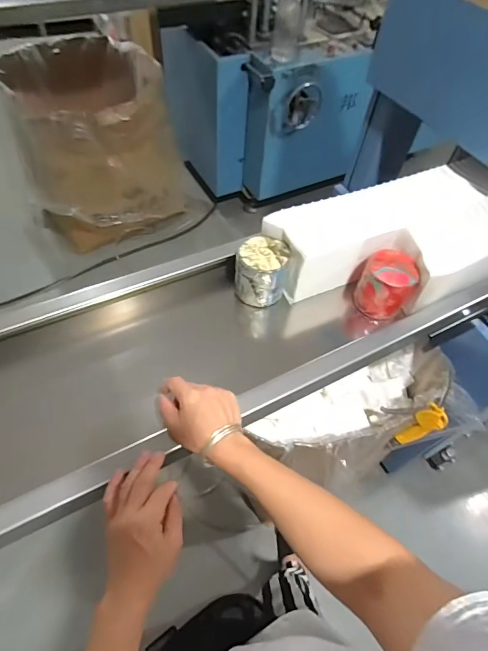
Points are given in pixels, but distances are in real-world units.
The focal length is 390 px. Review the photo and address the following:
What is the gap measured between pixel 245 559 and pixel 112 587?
94.8 centimetres

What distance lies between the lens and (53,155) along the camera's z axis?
152.1 cm

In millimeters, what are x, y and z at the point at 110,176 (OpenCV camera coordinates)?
(-544, -609, 1600)

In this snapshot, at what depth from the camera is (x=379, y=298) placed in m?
0.662

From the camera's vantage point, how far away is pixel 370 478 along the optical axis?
1.368m

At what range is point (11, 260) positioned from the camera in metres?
2.033

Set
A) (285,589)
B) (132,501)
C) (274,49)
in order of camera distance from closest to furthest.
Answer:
(132,501) < (285,589) < (274,49)

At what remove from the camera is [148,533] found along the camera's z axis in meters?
0.416

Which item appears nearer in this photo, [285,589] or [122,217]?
[285,589]

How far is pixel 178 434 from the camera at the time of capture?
1.627ft

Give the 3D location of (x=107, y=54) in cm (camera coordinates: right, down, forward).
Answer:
(-60.2, -119.7, 173.1)

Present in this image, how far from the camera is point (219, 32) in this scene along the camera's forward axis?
1601 millimetres

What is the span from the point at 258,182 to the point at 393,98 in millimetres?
1117

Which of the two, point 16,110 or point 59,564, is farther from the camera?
point 16,110

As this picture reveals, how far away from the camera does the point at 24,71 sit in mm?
1679

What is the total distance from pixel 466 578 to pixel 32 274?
2.296 m

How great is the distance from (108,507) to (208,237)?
5.256ft

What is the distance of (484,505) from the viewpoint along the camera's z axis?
4.360 ft

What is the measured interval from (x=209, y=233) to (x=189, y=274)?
49.37 inches

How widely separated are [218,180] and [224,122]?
27.8 cm

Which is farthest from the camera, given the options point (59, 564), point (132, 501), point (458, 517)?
point (458, 517)

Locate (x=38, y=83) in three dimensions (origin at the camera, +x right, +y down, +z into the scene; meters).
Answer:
(-0.906, -1.065, 1.727)

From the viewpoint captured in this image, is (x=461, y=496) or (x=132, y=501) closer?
(x=132, y=501)
